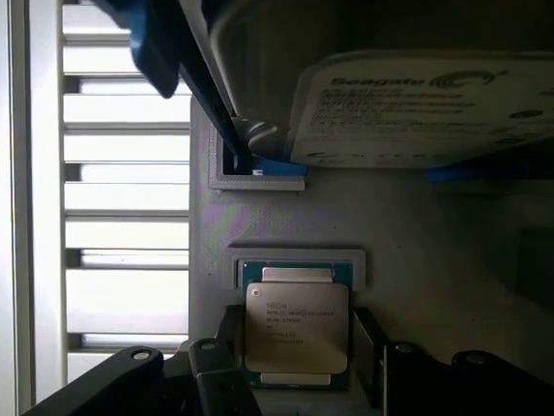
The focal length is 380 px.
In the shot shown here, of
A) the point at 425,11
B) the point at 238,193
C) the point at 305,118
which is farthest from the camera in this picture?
the point at 238,193

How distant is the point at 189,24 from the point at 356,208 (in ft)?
0.434

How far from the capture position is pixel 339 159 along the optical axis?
5.21 inches

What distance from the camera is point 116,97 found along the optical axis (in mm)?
172

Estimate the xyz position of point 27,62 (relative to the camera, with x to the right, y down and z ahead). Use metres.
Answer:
(-0.116, -0.067, 0.171)

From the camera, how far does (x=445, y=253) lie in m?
0.167

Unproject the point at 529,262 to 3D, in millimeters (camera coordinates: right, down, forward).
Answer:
(106, 23, 162)

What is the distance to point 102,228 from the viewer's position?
0.174 m

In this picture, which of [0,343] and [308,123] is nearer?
[308,123]

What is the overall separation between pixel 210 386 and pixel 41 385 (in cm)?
14.3

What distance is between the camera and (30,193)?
0.569ft

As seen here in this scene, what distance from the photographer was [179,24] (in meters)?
0.043

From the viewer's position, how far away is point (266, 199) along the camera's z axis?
166mm

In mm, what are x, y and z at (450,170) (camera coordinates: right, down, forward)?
(70, -15, 157)

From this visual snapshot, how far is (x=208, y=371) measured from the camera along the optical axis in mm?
91

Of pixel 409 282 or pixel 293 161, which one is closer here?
pixel 293 161

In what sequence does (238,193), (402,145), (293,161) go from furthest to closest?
(238,193) > (293,161) > (402,145)

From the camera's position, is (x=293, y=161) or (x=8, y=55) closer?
(x=293, y=161)

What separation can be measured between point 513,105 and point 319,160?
7.3 centimetres

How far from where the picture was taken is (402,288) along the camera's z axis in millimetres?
168

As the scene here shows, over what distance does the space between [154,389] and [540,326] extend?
0.164 metres

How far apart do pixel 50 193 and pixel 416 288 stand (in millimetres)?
171

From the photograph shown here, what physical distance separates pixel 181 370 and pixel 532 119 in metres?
0.098
